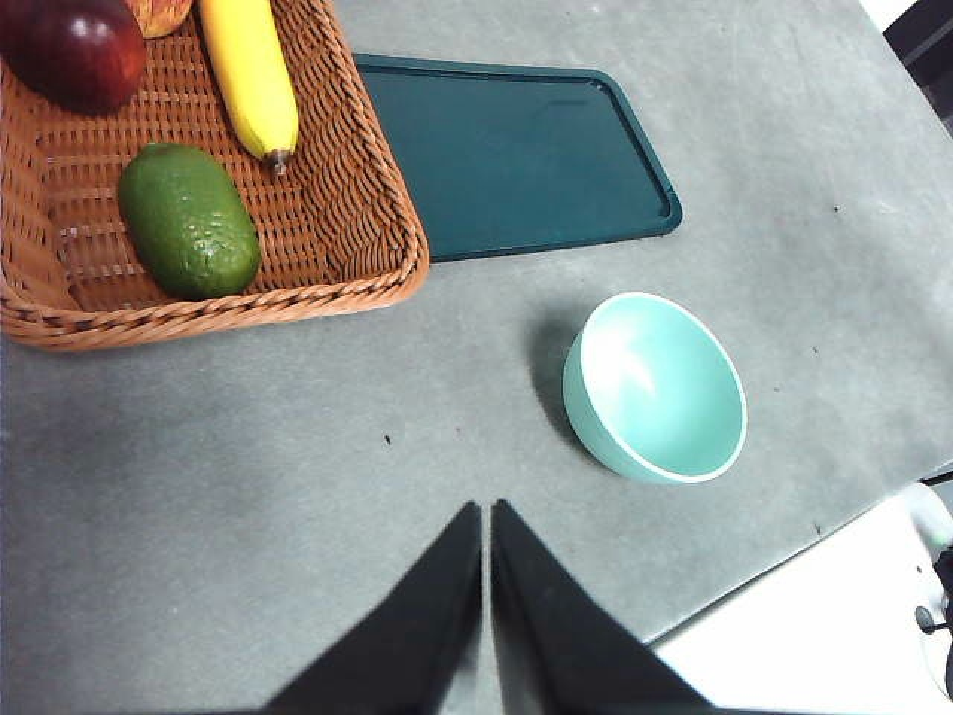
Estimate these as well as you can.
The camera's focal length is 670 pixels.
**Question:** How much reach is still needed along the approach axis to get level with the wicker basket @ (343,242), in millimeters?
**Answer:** Roughly 276 mm

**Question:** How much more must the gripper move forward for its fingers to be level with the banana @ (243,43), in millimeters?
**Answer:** Roughly 308 mm

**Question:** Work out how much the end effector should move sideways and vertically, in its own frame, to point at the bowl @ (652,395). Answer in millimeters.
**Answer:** Right: 114 mm, down: 118 mm

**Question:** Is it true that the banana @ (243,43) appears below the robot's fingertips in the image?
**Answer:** No

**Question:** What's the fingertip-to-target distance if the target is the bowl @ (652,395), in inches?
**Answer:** Roughly 14.4 in

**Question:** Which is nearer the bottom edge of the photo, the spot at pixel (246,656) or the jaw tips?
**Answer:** The spot at pixel (246,656)

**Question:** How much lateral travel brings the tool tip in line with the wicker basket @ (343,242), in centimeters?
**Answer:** Left: 8.3 cm

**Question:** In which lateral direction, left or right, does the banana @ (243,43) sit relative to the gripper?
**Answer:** Left

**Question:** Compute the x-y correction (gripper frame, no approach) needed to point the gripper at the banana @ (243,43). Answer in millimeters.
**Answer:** Left: 136 mm, up: 102 mm

